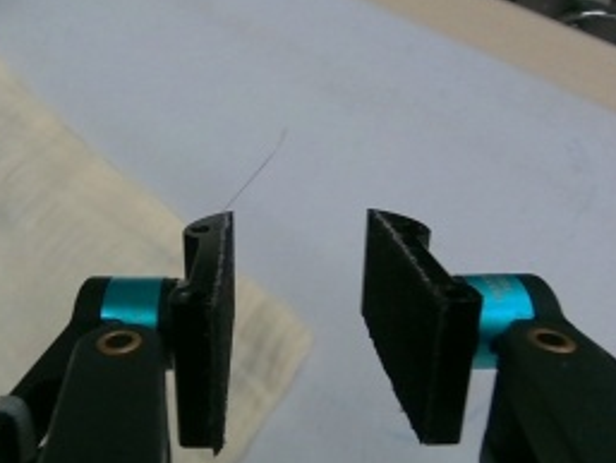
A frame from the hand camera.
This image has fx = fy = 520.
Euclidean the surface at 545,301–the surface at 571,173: 19.6 centimetres
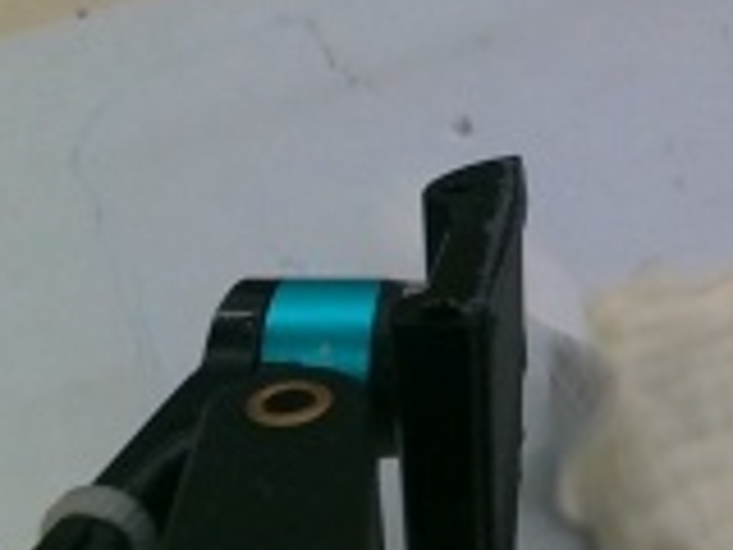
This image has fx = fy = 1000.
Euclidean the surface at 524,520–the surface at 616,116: 11.5 centimetres
